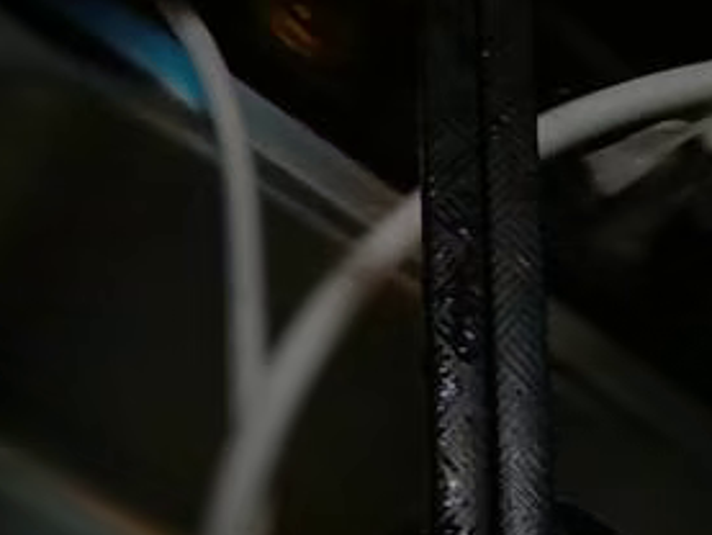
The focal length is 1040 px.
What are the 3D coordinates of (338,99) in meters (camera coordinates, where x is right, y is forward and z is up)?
(-0.006, 0.407, 0.063)

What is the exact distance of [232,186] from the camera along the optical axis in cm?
36.7

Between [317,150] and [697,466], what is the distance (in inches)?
7.77

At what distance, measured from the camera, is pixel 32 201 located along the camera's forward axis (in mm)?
376

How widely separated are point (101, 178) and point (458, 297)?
300mm

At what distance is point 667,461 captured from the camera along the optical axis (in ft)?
1.347

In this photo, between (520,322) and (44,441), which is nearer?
(520,322)

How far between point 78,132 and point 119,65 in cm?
2.7

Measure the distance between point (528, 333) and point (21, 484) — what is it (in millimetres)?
382

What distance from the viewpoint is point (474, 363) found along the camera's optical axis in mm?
90

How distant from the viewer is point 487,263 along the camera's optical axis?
0.093 m

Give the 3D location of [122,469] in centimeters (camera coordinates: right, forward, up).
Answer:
(-9.8, 43.6, -8.5)

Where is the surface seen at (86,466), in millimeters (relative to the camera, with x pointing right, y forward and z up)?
(-114, 436, -84)

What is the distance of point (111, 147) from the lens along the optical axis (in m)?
0.371

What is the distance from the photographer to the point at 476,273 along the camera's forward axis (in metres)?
0.093

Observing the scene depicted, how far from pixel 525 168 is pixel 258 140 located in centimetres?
28.5

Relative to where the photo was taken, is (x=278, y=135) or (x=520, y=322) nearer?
(x=520, y=322)

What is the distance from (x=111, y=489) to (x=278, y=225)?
0.477ft

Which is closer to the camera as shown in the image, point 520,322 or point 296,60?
point 520,322

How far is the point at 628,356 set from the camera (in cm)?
41.5

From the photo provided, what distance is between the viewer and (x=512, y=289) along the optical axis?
0.093m
